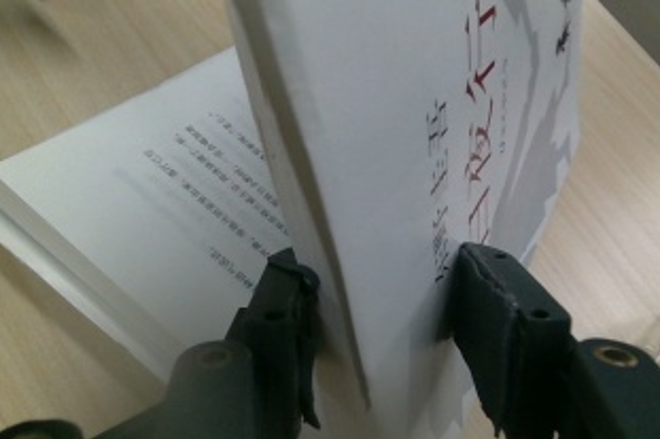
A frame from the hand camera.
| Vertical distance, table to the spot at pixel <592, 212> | 0.0in |
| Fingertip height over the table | 2.6in |
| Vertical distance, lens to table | 6.3in |
